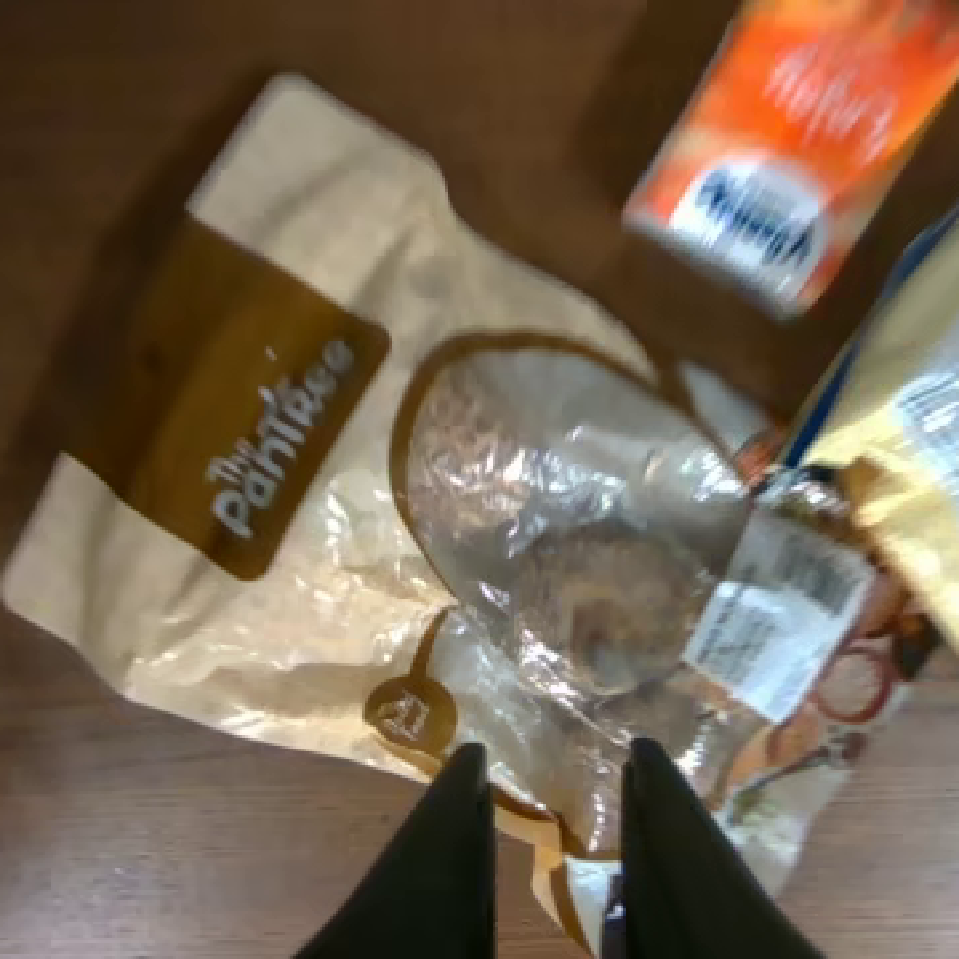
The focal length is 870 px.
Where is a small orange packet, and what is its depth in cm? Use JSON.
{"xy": [832, 78], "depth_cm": 19.8}
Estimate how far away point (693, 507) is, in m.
0.23
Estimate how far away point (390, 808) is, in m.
0.26
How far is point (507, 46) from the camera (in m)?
0.23
